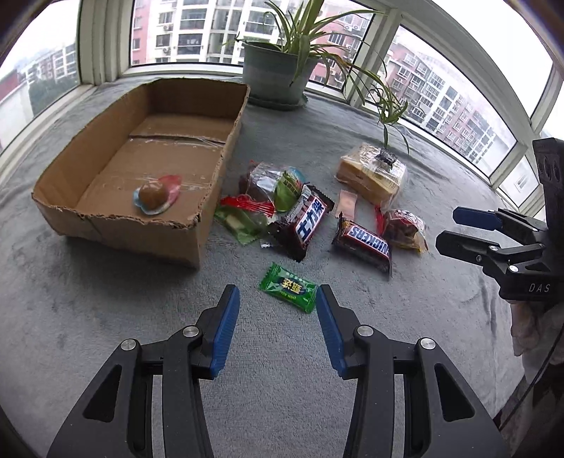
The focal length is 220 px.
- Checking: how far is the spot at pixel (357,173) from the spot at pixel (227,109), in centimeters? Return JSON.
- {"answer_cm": 21}
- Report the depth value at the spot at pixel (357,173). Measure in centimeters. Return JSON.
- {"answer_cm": 25}
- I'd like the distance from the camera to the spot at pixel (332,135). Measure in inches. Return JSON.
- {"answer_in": 14}
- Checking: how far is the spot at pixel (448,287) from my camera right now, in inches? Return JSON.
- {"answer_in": 8}
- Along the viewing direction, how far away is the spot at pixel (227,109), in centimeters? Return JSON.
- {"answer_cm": 28}
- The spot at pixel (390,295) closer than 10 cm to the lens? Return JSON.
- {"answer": false}
